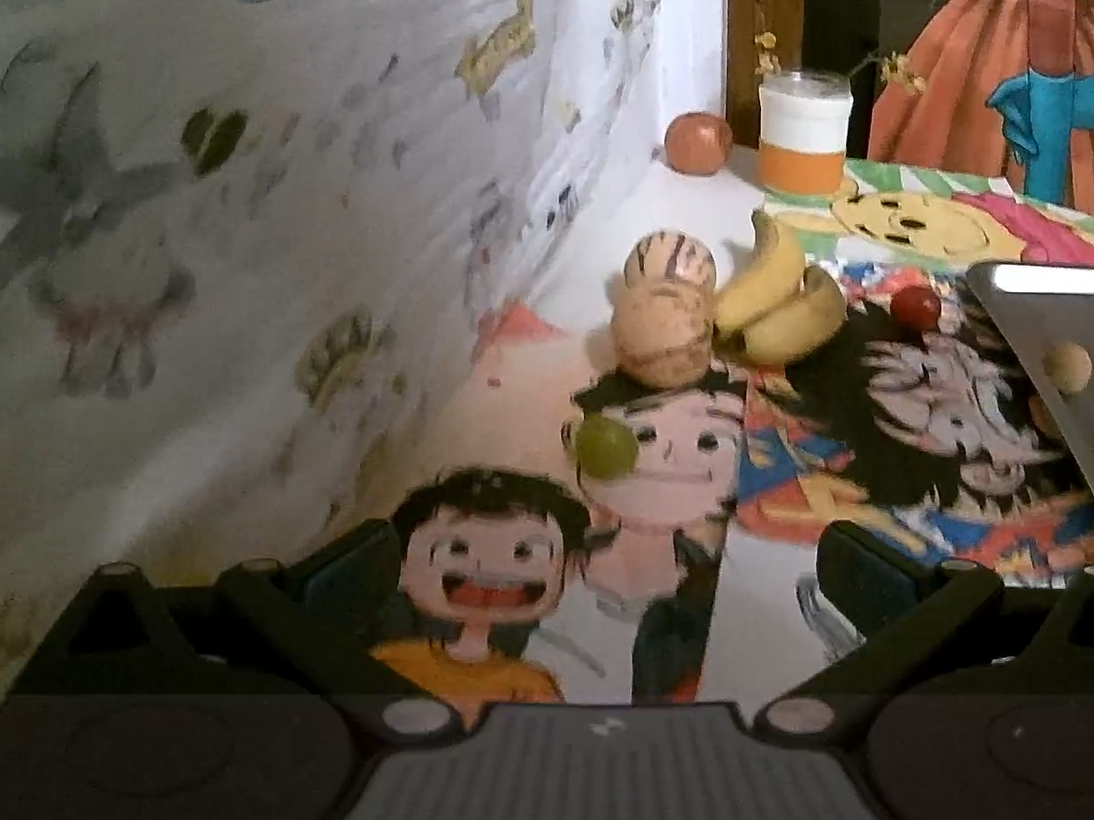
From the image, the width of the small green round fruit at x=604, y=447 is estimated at 2.7 cm.
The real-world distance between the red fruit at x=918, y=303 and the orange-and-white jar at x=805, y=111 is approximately 23.6 cm.
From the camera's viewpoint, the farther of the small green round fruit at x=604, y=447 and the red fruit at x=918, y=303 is the red fruit.
